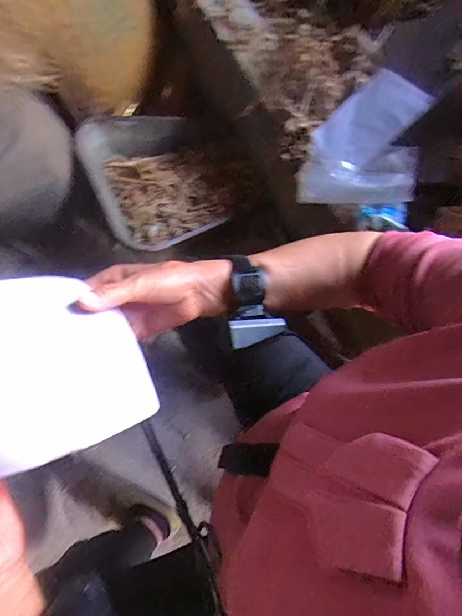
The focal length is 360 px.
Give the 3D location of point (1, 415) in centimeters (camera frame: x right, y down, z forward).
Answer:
(-16.8, 7.9, 26.6)

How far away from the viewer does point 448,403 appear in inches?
8.18

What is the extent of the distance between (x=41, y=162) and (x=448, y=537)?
984 mm

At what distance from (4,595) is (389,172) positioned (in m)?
0.780

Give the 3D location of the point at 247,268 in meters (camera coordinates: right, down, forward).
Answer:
(0.017, -0.040, 0.371)

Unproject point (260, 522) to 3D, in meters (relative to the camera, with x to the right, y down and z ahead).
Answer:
(0.024, 0.175, 0.295)

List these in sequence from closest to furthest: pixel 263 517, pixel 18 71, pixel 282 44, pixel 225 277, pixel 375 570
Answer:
pixel 375 570
pixel 263 517
pixel 225 277
pixel 18 71
pixel 282 44

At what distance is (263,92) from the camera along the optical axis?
0.809 meters

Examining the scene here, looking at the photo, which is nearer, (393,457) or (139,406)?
(393,457)

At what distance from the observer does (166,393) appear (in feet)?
3.018

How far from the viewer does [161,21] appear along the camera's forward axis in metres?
1.085

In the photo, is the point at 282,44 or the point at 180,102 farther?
the point at 180,102

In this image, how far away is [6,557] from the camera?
25.7cm

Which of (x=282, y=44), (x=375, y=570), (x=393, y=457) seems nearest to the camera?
(x=375, y=570)

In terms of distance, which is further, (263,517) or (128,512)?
(128,512)

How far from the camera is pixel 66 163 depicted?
885 millimetres

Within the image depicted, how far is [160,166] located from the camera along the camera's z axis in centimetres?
99.4

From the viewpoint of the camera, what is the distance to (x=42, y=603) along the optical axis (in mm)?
268

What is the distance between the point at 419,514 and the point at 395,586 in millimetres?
34

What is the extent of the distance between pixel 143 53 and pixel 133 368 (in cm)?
103.3

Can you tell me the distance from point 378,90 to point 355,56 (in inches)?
5.25

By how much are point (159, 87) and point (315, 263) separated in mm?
1145

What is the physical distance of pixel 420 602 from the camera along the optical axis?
158 mm
